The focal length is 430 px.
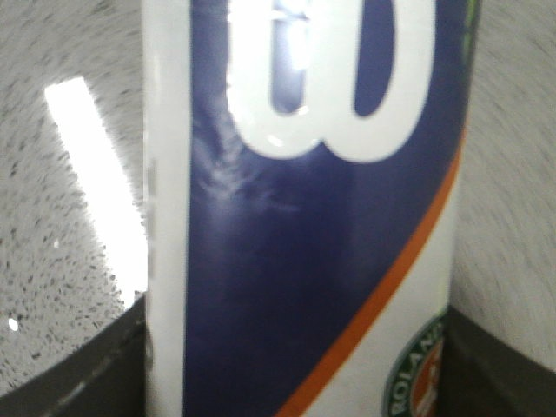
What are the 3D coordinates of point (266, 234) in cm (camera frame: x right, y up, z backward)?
(-0.1, -0.6, -6.7)

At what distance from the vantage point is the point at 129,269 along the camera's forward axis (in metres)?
0.186

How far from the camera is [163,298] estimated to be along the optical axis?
71mm

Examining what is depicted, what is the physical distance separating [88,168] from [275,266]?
0.480ft

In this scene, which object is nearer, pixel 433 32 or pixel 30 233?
pixel 433 32

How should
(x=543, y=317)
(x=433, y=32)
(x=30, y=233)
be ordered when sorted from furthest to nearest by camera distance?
(x=543, y=317) > (x=30, y=233) > (x=433, y=32)

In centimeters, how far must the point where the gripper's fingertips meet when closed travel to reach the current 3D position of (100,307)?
10.3

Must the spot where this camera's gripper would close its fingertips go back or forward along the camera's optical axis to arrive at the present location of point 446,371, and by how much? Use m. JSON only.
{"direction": "back", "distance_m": 0.039}

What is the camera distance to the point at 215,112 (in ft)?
0.213

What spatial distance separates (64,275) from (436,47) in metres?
0.173

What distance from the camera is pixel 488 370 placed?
6.8 cm

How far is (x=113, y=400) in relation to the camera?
6.6cm

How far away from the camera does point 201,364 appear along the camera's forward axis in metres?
0.070

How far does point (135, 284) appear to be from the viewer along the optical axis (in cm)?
18.6

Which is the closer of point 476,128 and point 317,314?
point 317,314

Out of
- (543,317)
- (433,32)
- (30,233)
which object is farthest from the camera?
(543,317)

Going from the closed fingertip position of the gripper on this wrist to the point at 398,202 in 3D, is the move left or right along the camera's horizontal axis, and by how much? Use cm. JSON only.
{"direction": "right", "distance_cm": 1.7}

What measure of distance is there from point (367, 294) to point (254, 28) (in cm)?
4.5

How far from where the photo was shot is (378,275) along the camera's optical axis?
0.070 meters

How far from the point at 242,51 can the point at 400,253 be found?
4.1cm

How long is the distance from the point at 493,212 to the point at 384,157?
16.6 centimetres

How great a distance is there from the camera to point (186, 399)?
0.066m

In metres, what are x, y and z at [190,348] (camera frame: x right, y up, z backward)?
(-0.014, -0.025, -0.070)

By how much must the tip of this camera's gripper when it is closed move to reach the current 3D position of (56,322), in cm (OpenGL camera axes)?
(-9.5, -2.0, -6.4)

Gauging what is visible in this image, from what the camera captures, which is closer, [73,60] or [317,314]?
[317,314]

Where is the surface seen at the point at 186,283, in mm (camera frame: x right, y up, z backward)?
(-14, -14, -69)
